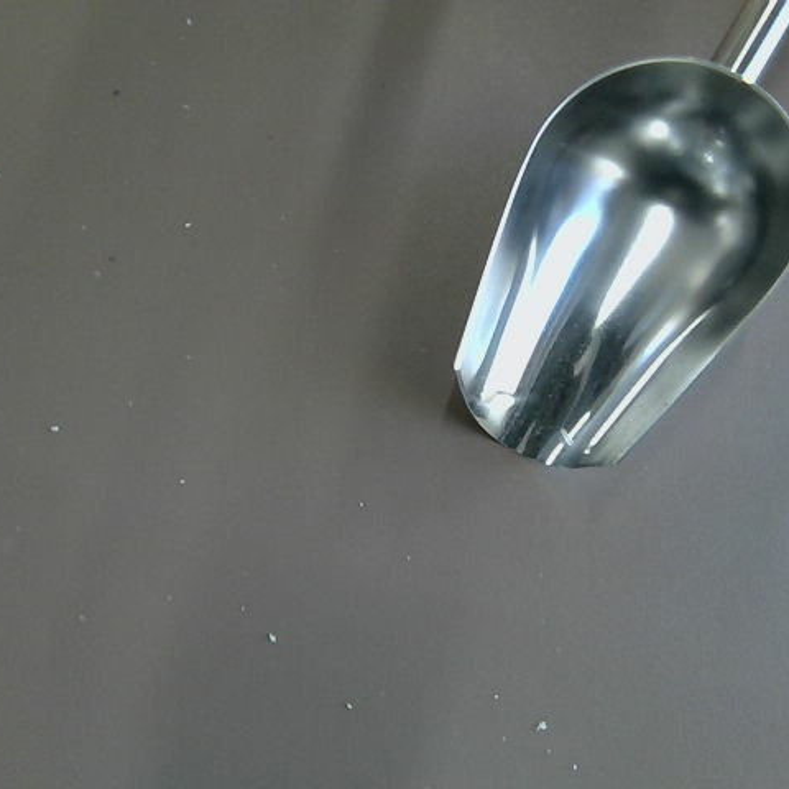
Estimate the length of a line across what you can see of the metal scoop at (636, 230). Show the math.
True size: about 15.0 cm
Opposite edges: (475, 422), (757, 88)
Size in the image = sqrt((757 - 475)^2 + (422 - 88)^2) = 437 px
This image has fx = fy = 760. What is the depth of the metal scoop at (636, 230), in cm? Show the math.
Depth = focal length * true size / size in the image = 760 * 15.0 / 437 = 26.1 cm
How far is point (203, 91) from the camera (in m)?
0.321
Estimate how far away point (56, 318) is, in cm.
30.7
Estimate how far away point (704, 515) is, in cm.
28.6
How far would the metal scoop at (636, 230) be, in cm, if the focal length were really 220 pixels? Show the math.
Depth = focal length * true size / size in the image = 220 * 15.0 / 437 = 7.6 cm
